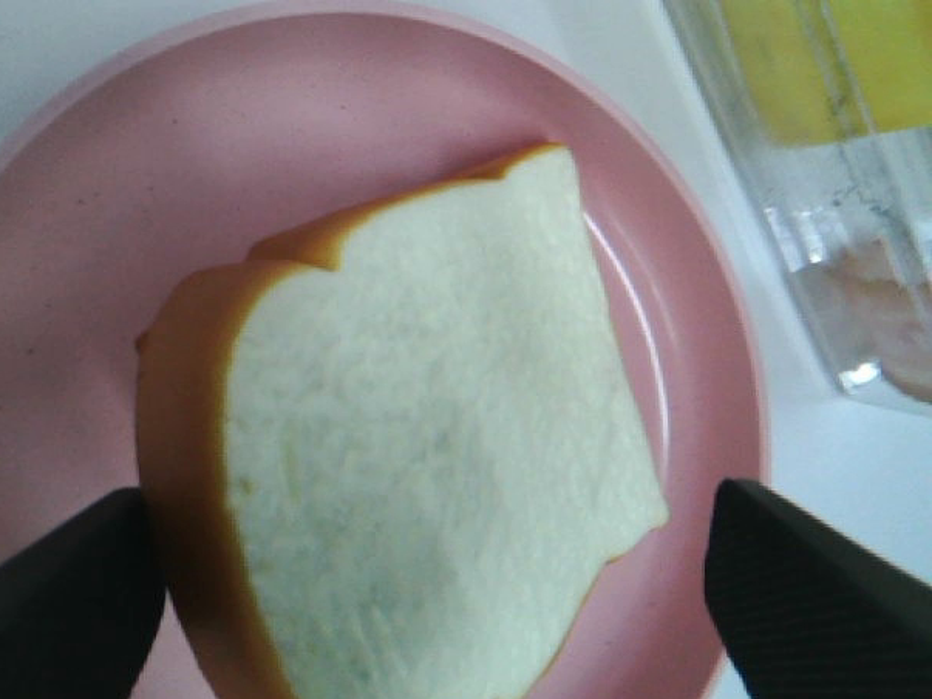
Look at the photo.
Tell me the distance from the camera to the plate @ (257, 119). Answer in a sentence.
The z-distance from the camera to the plate @ (257, 119) is 7.0 inches.

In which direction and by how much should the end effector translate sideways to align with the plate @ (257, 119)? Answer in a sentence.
Laterally, the plate @ (257, 119) lies away from the gripper tips by 1.6 inches to the left.

